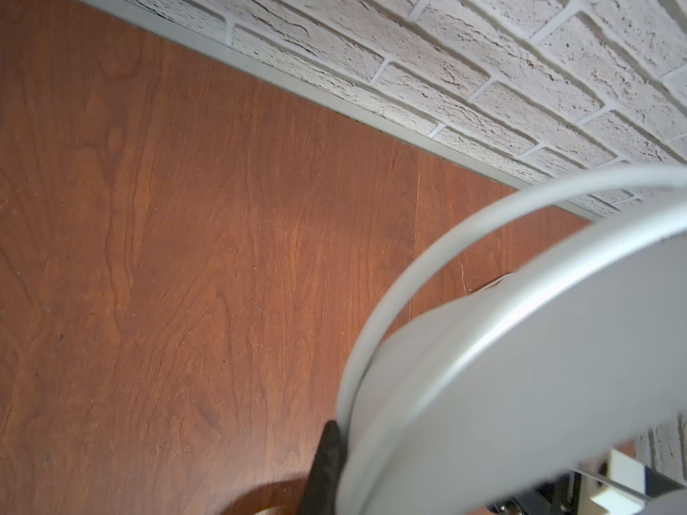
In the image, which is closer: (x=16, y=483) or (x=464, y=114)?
(x=16, y=483)

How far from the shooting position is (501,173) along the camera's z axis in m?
0.554

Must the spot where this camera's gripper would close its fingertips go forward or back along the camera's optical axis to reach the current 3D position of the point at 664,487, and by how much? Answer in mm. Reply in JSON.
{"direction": "forward", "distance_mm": 96}

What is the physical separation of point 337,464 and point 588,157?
648 millimetres

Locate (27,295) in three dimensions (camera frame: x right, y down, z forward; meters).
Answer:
(-0.272, 0.030, 0.252)

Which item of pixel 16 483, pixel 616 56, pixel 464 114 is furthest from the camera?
pixel 464 114

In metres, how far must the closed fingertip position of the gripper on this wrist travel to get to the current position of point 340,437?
0.011

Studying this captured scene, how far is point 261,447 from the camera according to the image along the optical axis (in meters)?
0.306

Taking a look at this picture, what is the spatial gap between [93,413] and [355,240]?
31.2cm

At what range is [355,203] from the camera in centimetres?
39.7

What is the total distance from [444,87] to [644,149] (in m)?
0.368

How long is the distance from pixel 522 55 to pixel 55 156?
50.3 cm

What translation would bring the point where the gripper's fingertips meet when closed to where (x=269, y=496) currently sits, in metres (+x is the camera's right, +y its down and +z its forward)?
(-0.080, 0.185, 0.210)

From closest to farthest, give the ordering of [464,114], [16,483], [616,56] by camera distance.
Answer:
1. [16,483]
2. [616,56]
3. [464,114]

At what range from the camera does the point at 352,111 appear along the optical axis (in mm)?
432

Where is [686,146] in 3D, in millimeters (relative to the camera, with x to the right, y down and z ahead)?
(544, -165, 456)

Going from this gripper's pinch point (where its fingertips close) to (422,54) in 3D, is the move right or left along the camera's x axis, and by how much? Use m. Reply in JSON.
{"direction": "right", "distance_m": 0.096}

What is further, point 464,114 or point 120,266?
point 464,114

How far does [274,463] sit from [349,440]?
0.960 feet

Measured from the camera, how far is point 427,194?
0.452 meters

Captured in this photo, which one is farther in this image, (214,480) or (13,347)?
(214,480)

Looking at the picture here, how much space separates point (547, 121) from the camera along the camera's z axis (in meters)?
0.440

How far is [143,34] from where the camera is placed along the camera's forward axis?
32.1 centimetres

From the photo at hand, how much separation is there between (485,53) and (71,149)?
1.485 feet

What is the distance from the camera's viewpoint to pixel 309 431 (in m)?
0.329

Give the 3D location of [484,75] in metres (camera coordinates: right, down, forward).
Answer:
(0.182, -0.220, 0.379)

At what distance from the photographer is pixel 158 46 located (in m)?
0.325
